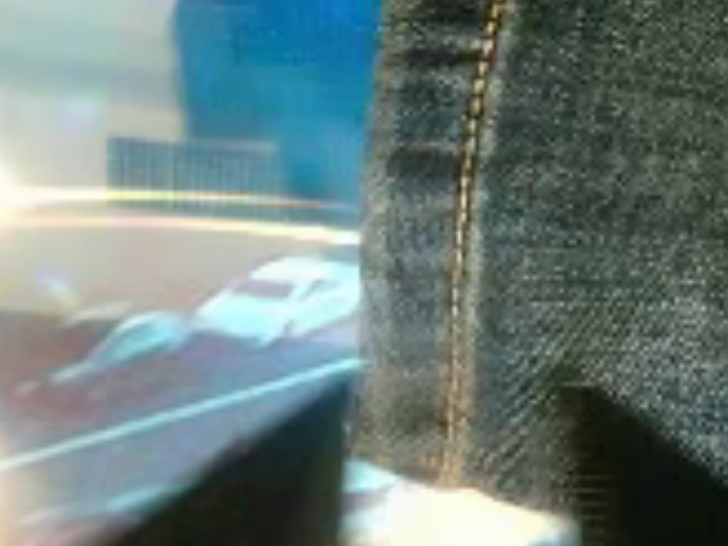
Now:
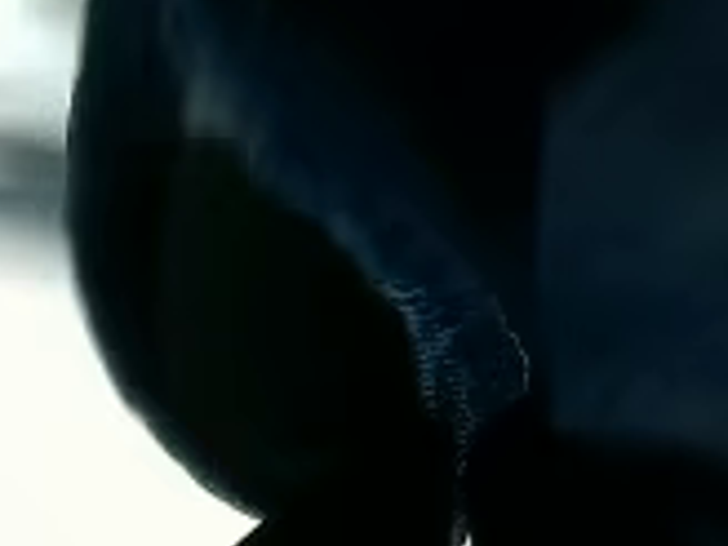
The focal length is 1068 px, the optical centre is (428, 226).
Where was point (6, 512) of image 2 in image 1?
out of view
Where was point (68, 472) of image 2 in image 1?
out of view
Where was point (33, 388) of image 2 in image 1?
out of view
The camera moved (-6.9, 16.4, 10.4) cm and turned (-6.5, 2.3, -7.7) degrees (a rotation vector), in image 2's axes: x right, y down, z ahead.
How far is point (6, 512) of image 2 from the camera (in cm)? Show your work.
Same point in image 1: out of view, so can't triangulate
Estimated depth ≈ 29.6 cm
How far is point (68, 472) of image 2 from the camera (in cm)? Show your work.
Same point in image 1: out of view, so can't triangulate
Estimated depth ≈ 28.3 cm
